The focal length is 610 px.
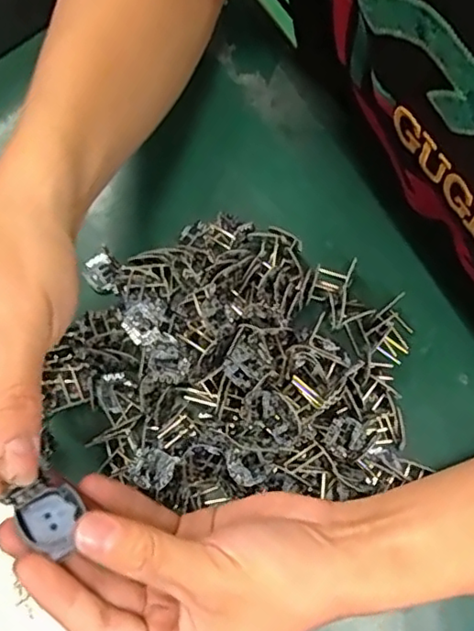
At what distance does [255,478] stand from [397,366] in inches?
4.44

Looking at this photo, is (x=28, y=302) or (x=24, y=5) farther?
(x=24, y=5)

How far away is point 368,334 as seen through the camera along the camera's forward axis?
35.8 centimetres

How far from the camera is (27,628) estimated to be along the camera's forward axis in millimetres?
320

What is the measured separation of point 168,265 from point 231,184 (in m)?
0.075

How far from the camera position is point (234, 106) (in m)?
0.427

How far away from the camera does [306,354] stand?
0.336m

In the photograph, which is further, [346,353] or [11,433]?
[346,353]

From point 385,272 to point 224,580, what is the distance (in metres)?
0.225

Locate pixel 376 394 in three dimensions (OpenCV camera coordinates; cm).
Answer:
(8.3, 4.8, 35.5)

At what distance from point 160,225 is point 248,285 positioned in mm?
75

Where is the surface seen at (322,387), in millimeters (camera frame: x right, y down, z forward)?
(48, 41, 333)

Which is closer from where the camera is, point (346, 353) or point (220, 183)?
point (346, 353)

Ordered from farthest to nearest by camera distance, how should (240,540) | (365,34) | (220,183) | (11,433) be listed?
(220,183), (365,34), (240,540), (11,433)

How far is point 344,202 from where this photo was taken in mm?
402

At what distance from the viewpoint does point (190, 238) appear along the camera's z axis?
396 millimetres

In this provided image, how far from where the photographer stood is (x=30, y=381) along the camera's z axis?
21.6 cm

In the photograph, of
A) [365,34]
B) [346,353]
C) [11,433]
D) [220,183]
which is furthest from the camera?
[220,183]

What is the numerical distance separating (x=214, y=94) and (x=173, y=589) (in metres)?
0.327

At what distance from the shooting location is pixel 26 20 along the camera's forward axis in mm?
435

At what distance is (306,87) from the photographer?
428 millimetres

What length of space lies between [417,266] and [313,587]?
0.720ft

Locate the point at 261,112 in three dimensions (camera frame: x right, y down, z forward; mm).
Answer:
(17, -132, 423)
